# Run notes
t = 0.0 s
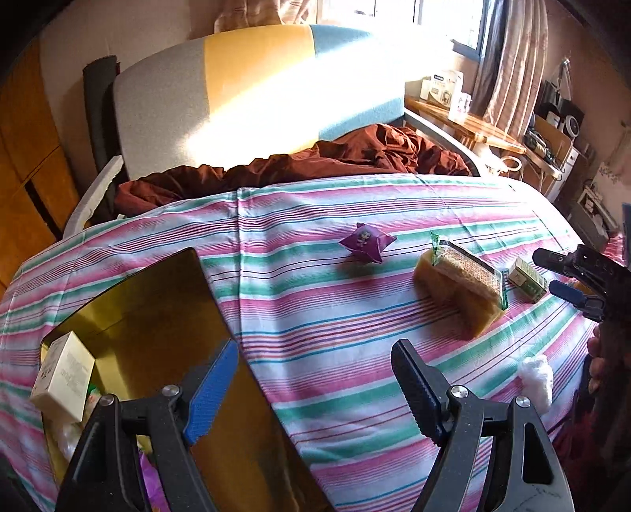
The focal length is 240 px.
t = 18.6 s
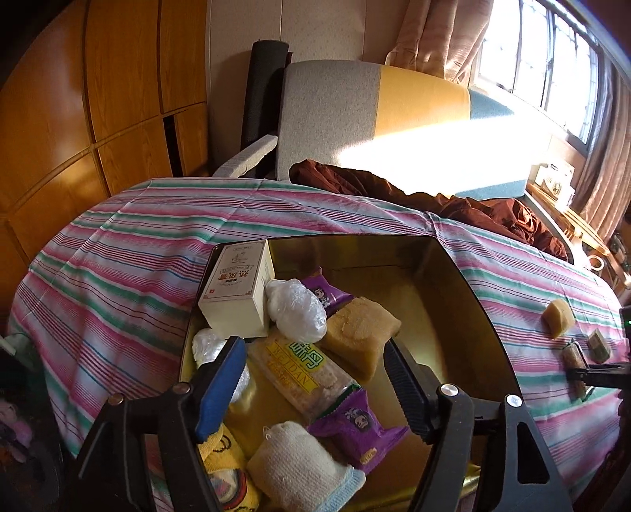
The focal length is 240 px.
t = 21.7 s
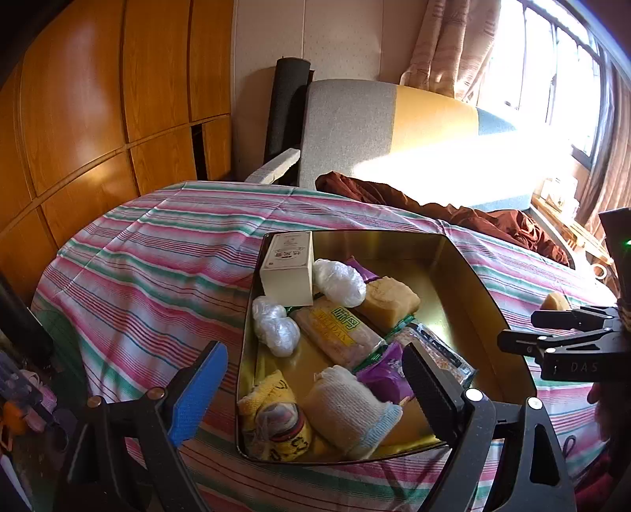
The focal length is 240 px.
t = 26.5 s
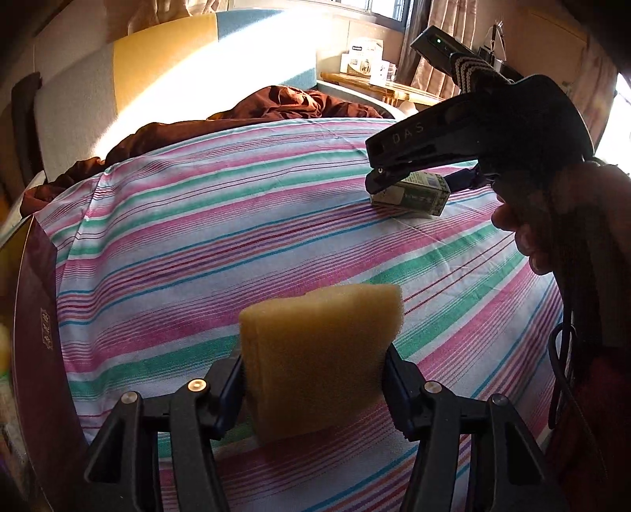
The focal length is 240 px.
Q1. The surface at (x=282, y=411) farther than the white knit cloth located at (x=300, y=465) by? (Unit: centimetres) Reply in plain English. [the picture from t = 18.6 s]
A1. 6.6 cm, approximately.

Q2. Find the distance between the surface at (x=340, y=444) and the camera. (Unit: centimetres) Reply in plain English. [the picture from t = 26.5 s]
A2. Estimated at 9.2 cm.

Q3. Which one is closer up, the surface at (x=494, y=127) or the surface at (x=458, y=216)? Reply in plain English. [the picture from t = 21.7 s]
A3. The closer one is the surface at (x=458, y=216).

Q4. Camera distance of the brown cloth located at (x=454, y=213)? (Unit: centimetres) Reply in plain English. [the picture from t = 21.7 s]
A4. Around 48.2 cm.

